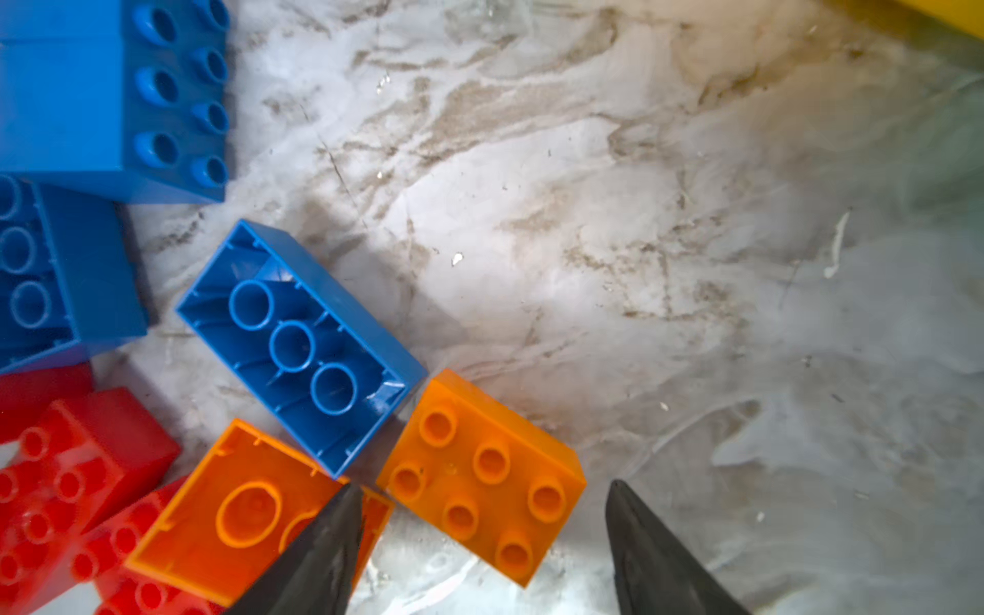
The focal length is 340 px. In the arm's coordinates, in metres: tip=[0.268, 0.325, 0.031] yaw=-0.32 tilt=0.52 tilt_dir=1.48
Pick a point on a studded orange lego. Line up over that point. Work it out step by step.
Studded orange lego: at (483, 477)
Going straight down, the gripper lands at: (486, 501)
Gap right in the picture ≈ 0.000 m
Gap up in the picture ≈ 0.009 m
Picture right, in the arm's axes = (cos(yaw), sin(yaw)) = (cos(-0.32), sin(-0.32)) = (0.949, -0.315)
Picture up, in the arm's axes = (-sin(yaw), cos(yaw)) = (0.315, 0.949)
Move = gap right × picture right + gap up × picture up = 0.000 × (0.949, -0.315) + 0.009 × (0.315, 0.949) = (0.003, 0.009) m
Goal = tip + move = (0.268, 0.325) + (0.003, 0.009) = (0.271, 0.334) m
Distance to move = √(0.003² + 0.009²) = 0.009 m
Already lined up (within 0.02 m)? 0.009 < 0.02, so yes
